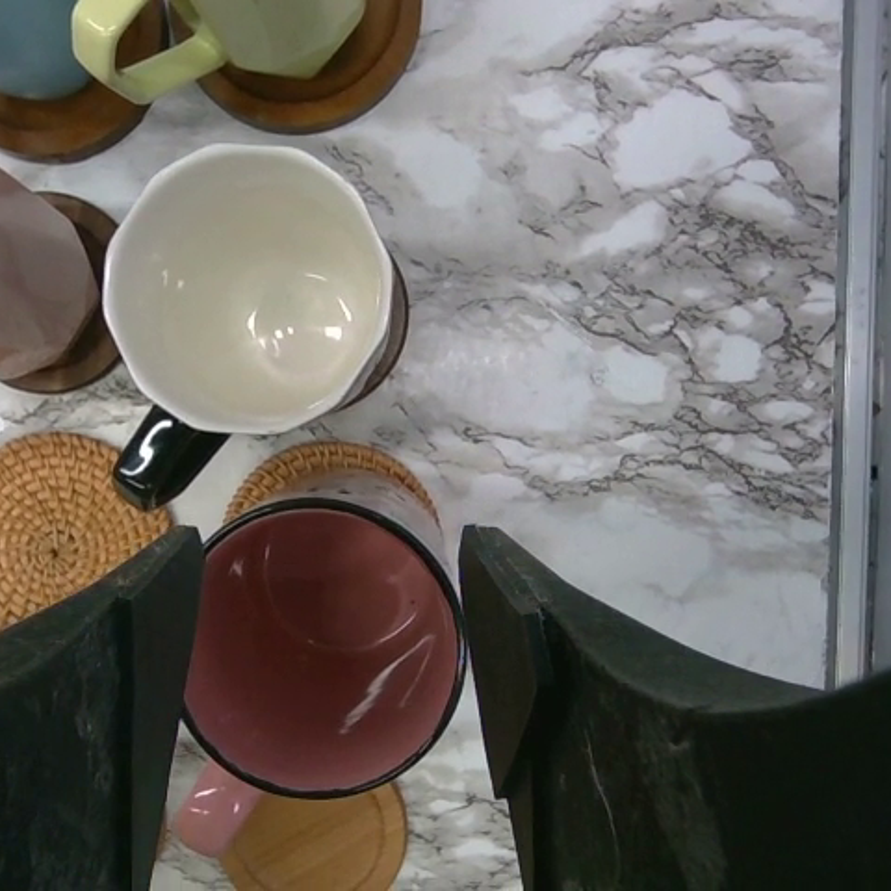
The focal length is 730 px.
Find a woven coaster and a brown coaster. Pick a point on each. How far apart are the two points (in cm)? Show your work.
Woven coaster: pixel (312, 459), depth ≈ 32.5 cm
Brown coaster: pixel (370, 64), depth ≈ 30.9 cm
Offset in the image plane ≈ 17.0 cm
Depth offset = 32.5 - 30.9 = 1.6 cm
Distance = √(offset in the image plane² + depth offset²) = √(17.0² + 1.6²) = 17.1 cm
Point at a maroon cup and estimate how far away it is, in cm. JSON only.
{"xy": [329, 659], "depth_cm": 31.3}
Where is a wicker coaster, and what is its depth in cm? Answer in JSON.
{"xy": [39, 524], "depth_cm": 33.3}
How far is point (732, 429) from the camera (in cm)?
31.9
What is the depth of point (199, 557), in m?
0.150
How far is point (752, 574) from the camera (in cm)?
32.2
